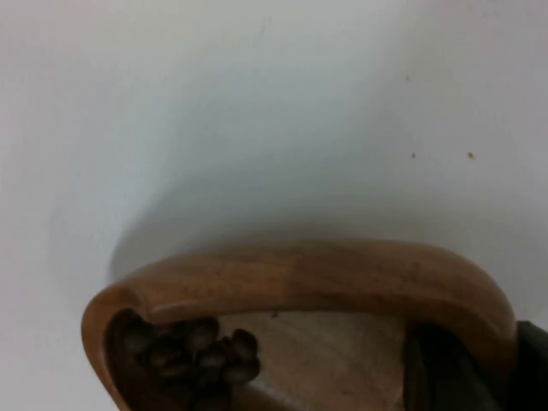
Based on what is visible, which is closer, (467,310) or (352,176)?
(467,310)

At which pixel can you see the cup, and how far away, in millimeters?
(325, 277), 107 millimeters

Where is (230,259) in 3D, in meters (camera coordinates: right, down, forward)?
(-0.009, 0.008, 0.113)

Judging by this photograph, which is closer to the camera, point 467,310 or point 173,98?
point 467,310

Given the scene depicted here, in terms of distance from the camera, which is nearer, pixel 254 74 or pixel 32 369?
pixel 254 74

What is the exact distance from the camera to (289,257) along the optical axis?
111mm

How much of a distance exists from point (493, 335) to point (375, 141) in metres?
0.05

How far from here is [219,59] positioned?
0.12 m

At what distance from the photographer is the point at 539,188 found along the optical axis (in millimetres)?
126

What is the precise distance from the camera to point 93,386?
147 millimetres

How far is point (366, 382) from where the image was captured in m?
0.13

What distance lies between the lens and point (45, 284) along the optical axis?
0.14m

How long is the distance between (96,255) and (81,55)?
0.05 m

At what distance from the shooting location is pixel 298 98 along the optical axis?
0.12m

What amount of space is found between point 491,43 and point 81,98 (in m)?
0.10

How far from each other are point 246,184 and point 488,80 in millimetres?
61

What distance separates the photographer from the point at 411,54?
0.392 feet

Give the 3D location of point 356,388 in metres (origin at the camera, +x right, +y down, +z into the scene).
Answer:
(0.022, 0.043, 0.136)
